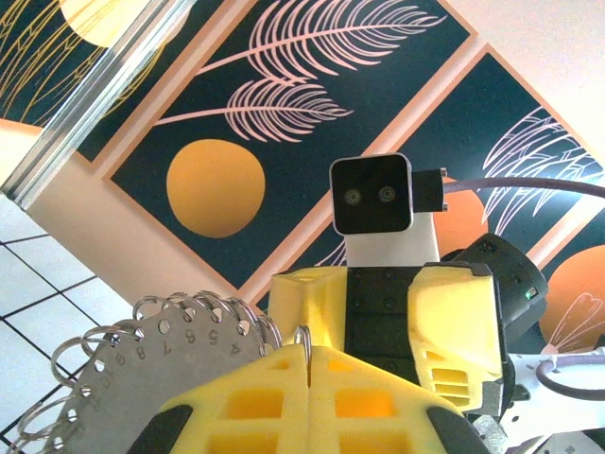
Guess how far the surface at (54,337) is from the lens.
17.5 inches, roughly.
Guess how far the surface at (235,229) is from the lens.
26.9 inches, roughly.
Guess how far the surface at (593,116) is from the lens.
25.7 inches, roughly.
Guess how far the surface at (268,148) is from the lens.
26.2 inches, roughly.
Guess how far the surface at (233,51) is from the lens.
25.3 inches, roughly.
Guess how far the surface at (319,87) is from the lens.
25.6 inches, roughly.
